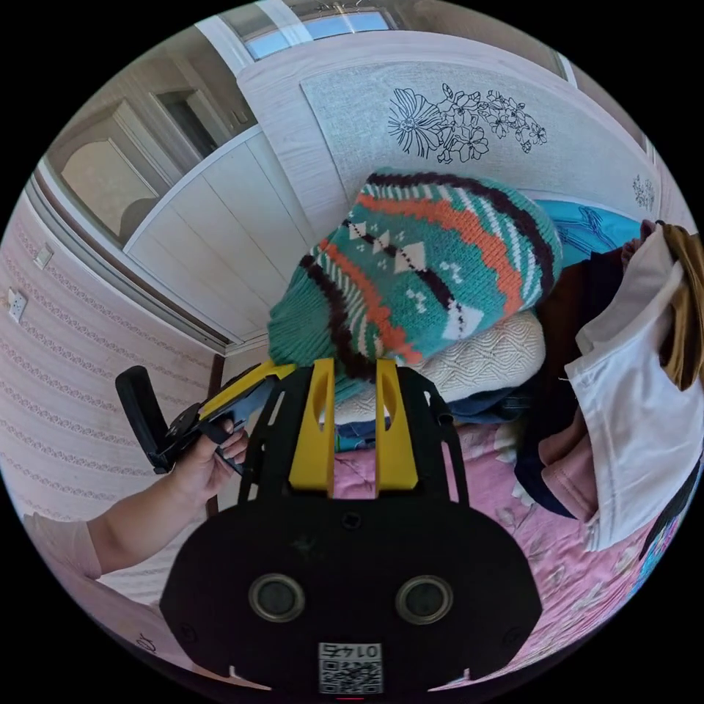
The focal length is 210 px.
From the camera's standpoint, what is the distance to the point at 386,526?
4.2cm

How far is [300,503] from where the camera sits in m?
0.048

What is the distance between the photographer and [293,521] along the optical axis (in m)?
0.043

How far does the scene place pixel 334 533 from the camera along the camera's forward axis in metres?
0.041

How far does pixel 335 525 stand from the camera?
0.141ft

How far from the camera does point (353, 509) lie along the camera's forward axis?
0.154ft
